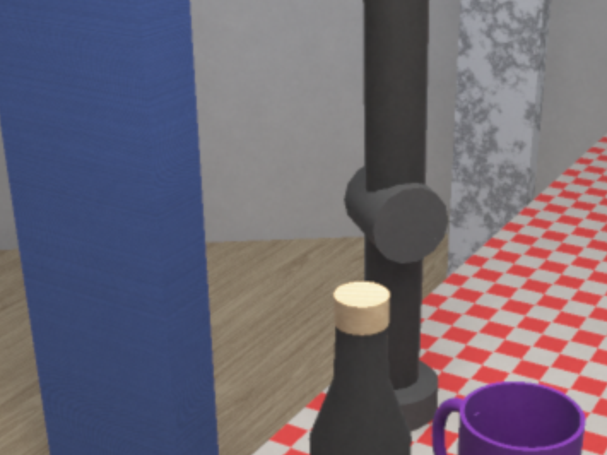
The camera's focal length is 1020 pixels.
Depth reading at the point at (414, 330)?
81.8 centimetres
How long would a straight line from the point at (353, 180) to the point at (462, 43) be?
157.0 centimetres
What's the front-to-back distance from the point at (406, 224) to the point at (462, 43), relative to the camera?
153.4 centimetres
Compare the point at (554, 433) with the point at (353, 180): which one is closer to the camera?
The point at (554, 433)
